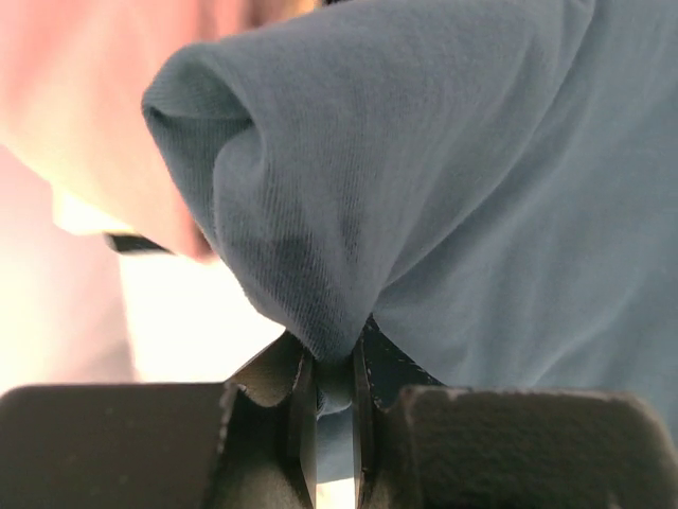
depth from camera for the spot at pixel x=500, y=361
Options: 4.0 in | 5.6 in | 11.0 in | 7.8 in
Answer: 7.8 in
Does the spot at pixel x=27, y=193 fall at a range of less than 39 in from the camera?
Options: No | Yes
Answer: Yes
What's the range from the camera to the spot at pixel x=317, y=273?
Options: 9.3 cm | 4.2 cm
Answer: 9.3 cm
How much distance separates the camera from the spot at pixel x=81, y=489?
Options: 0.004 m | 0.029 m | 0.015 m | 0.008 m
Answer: 0.029 m
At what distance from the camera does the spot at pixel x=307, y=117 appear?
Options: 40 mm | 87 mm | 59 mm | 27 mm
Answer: 87 mm
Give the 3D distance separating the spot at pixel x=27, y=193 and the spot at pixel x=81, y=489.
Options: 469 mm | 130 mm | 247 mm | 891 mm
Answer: 469 mm
